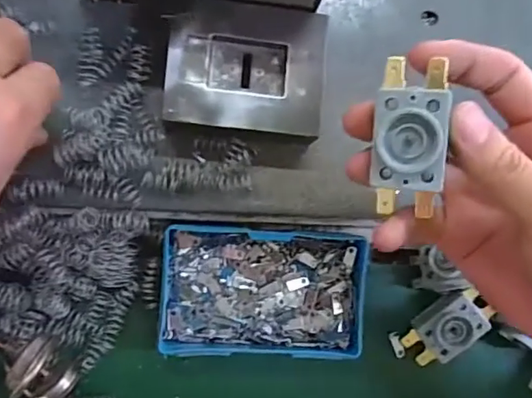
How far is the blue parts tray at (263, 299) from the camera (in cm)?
29.7
